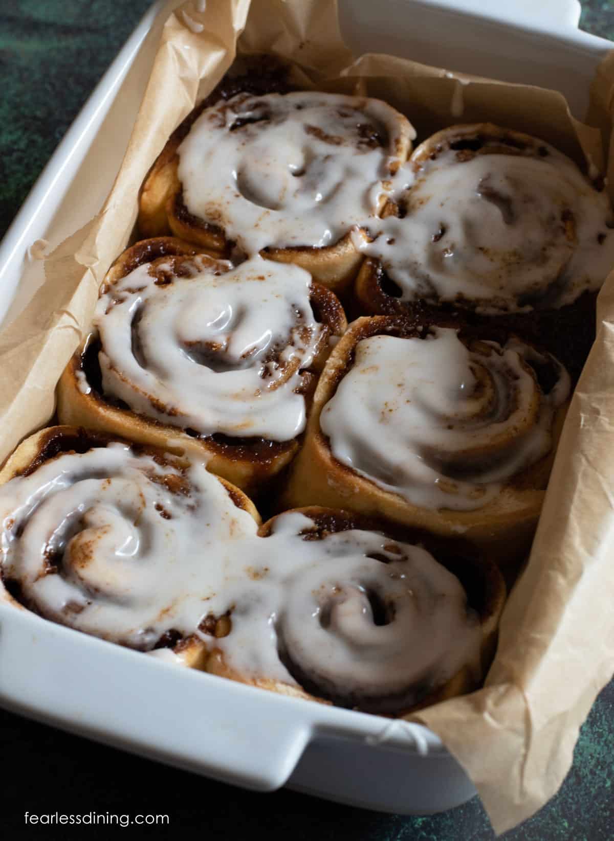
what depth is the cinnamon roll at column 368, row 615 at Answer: Roughly 466 mm.
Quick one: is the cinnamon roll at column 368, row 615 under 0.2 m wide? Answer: Yes.
